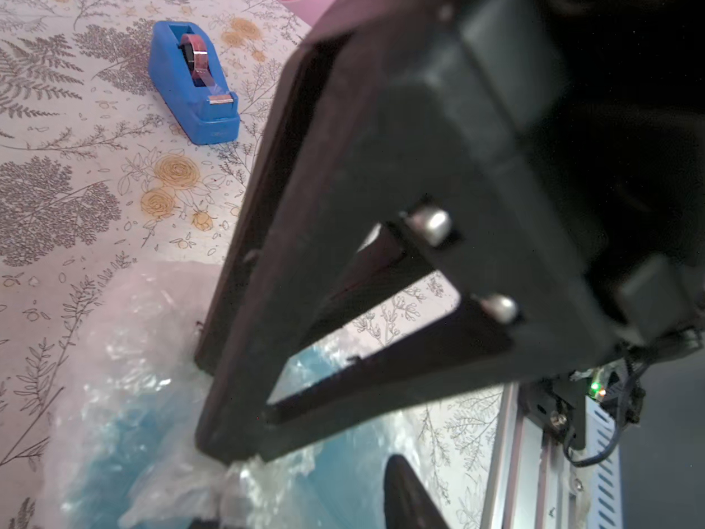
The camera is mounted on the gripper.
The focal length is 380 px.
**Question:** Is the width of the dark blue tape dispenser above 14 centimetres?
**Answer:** no

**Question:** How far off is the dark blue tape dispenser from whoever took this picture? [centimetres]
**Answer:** 35.2

